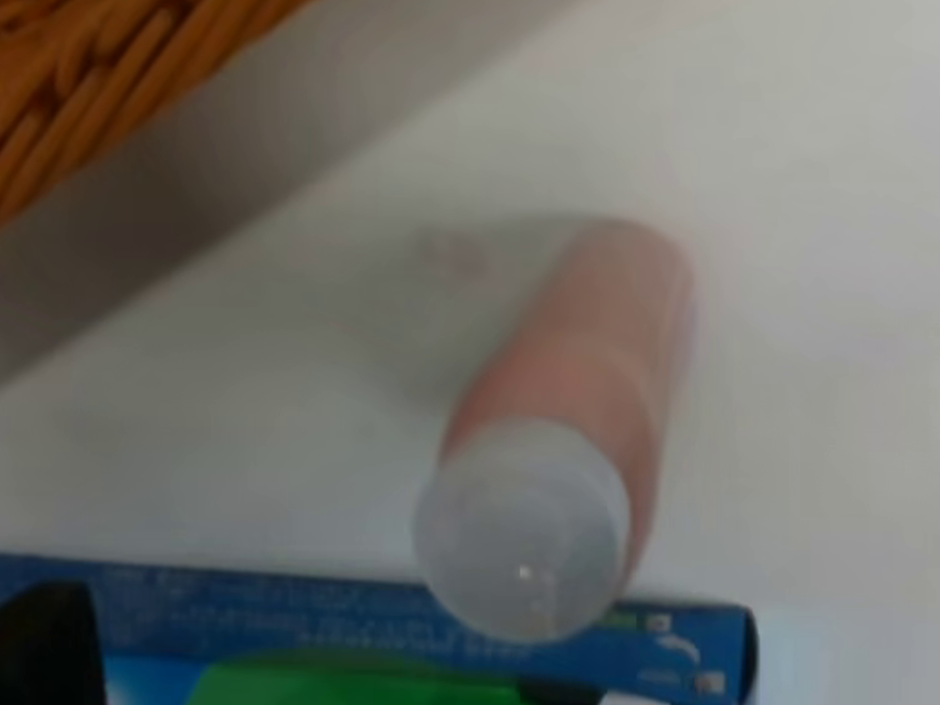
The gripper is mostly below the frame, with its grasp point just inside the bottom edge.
- Tell me how far the end effector's fingertips are from the pink bottle seen at <533, 518>.
- 21 millimetres
- is the basket seen at <66, 46> on the gripper's right side
True or false?
- False
- Question for the scene: gripper goes 100 millimetres ahead in its facing direction — is the basket seen at <66, 46> still beyond it? True or false?
- False
- Which direction along the image's vertical axis must the gripper shift to point at the basket seen at <66, 46>?
- Up
